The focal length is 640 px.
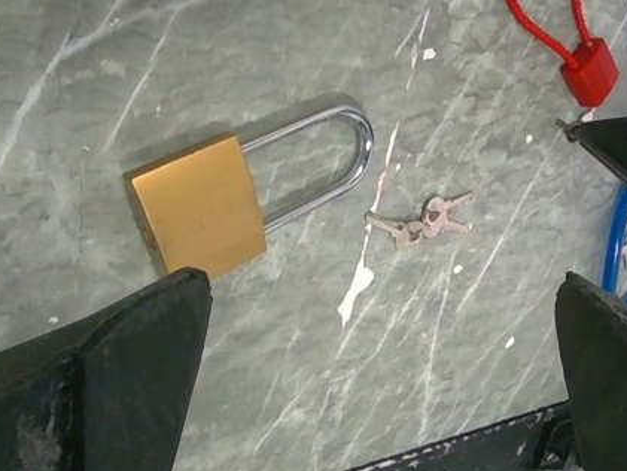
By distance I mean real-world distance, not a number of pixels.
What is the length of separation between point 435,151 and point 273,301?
0.395 feet

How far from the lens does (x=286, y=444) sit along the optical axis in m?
0.368

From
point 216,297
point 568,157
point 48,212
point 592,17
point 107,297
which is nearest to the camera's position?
point 48,212

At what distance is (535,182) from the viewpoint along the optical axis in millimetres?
419

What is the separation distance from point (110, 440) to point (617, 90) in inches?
17.29

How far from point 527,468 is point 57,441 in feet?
1.812

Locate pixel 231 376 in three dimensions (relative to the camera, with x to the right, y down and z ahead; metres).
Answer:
(-0.038, 0.068, 0.326)

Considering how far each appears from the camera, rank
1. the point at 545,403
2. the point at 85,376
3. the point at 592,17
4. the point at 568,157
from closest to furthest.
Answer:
the point at 85,376, the point at 592,17, the point at 568,157, the point at 545,403

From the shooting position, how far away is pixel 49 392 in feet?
0.293

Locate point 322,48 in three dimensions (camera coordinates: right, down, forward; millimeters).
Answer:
(5, -84, 286)

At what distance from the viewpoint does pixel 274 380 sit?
34.5 centimetres

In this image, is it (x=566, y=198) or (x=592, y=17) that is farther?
(x=566, y=198)

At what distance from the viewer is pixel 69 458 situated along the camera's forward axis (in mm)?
95

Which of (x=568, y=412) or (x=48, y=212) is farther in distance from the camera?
(x=568, y=412)

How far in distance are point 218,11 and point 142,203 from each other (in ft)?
0.261

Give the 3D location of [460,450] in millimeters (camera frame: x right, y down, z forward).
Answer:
(112, 163, 482)

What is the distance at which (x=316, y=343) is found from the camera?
35.2 centimetres

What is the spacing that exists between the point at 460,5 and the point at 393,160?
0.088m

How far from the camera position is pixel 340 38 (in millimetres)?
290

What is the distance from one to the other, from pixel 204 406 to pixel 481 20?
0.244m

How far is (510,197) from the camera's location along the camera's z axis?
0.408m

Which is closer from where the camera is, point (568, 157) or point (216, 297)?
point (216, 297)

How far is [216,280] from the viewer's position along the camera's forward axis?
0.300m
